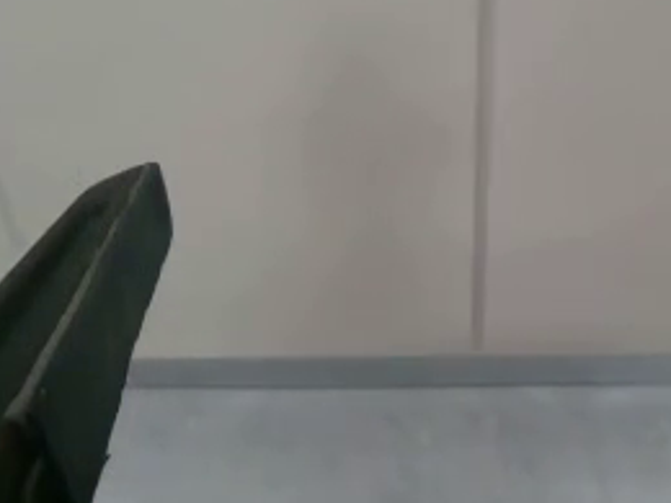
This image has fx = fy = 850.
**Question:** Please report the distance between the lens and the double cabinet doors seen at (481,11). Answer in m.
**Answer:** 0.590 metres

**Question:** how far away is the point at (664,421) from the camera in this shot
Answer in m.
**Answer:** 0.861 metres

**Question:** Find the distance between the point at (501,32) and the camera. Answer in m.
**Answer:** 0.599 metres

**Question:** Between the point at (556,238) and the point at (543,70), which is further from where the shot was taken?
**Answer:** the point at (556,238)

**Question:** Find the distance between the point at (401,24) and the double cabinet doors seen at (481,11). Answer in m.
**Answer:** 0.058 metres

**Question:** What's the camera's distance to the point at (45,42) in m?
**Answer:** 0.639 metres

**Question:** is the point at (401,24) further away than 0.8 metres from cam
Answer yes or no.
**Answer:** no

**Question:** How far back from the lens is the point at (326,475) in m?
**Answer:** 0.861 metres

